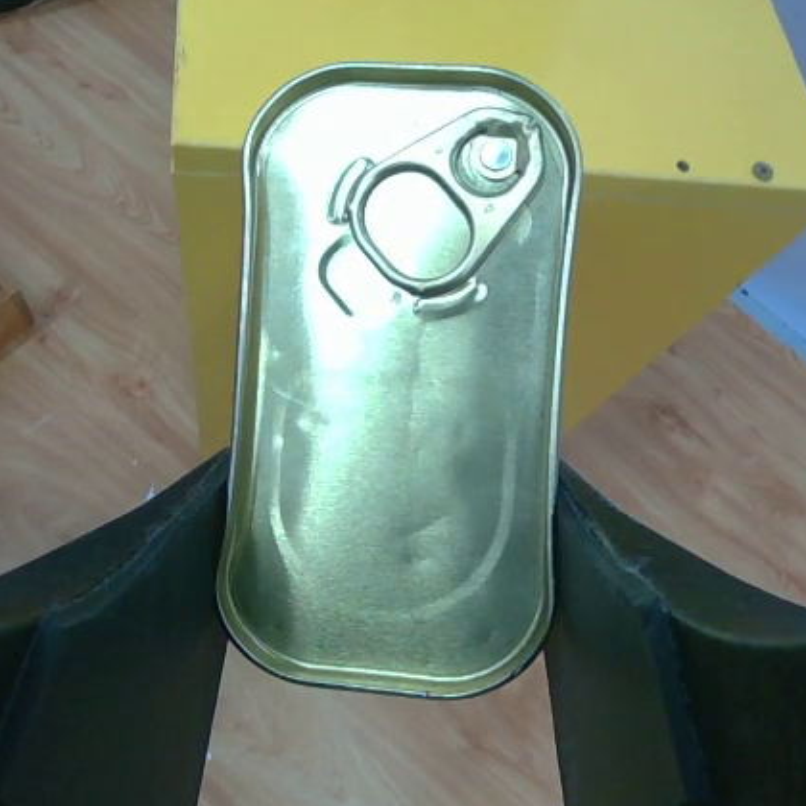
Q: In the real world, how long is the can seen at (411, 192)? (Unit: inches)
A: 3.9 in
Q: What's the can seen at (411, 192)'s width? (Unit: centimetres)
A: 5.2 cm
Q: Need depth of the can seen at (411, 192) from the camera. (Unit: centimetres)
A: 12.1 cm
